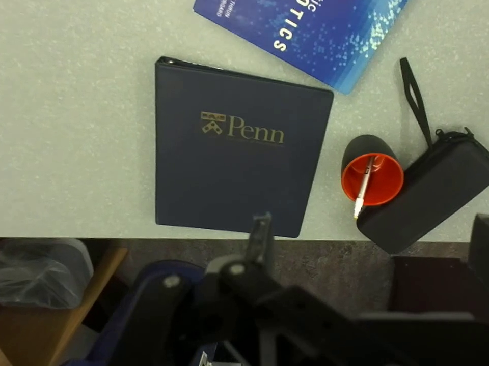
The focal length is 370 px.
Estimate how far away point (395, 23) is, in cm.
50.9
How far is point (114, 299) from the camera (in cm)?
185.8
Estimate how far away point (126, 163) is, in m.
0.654
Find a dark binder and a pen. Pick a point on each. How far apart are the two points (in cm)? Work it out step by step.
Dark binder: pixel (241, 122), depth ≈ 57.9 cm
Pen: pixel (370, 163), depth ≈ 56.7 cm
Offset in the image plane ≈ 20.8 cm
Depth offset = 57.9 - 56.7 = 1.2 cm
Total distance = √(offset in the image plane² + depth offset²) = √(20.8² + 1.2²) = 20.8 cm
